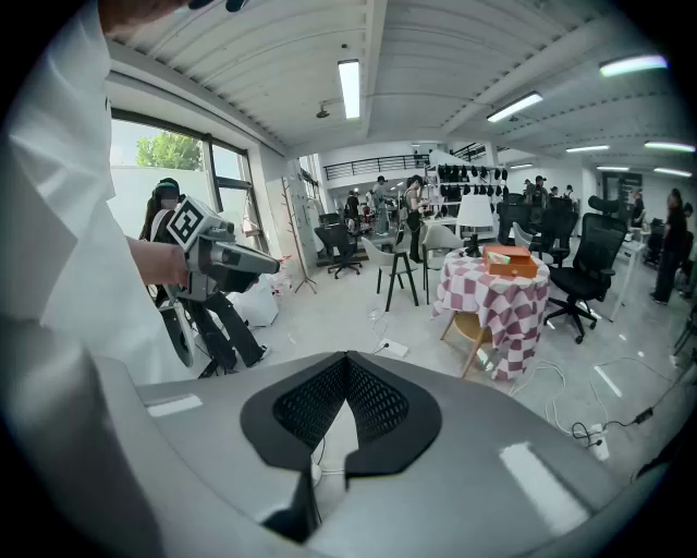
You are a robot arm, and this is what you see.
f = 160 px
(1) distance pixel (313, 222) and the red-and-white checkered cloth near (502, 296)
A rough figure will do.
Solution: roughly 3.8 meters
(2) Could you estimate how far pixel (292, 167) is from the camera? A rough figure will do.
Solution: roughly 3.8 meters
